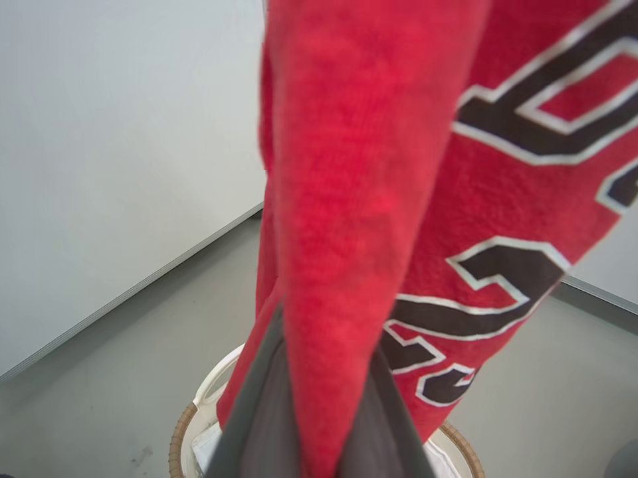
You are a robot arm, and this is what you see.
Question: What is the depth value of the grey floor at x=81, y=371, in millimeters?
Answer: roughly 535 mm

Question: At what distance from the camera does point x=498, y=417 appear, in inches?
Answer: roughly 19.5 in

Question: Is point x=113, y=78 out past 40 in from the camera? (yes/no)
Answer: no

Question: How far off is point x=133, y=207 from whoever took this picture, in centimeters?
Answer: roughly 52.0 cm

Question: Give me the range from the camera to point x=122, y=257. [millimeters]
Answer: roughly 544 mm

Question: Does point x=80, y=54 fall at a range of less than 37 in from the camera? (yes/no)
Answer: yes

